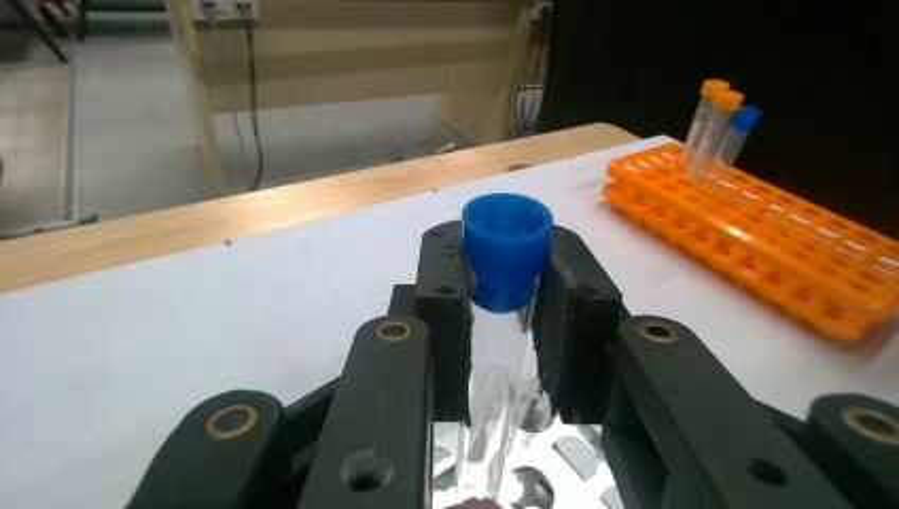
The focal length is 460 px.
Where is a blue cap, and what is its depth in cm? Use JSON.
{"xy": [507, 219], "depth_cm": 11.1}
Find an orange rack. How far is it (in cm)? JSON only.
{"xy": [813, 261], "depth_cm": 34.9}
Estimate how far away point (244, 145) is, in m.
1.535
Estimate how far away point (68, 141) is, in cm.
186.1
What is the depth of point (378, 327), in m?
0.075
